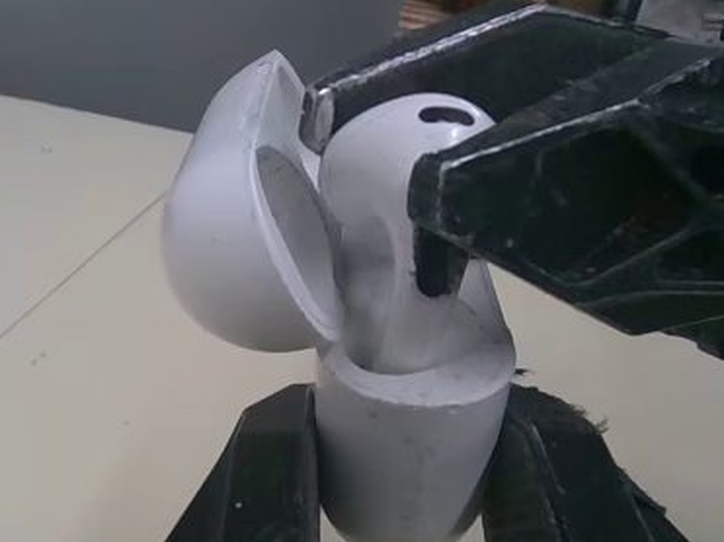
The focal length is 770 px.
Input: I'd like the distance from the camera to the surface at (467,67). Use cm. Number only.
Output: 8.7
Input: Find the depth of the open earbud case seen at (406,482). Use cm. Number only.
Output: 7.6
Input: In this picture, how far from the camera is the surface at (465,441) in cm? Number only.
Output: 7.4
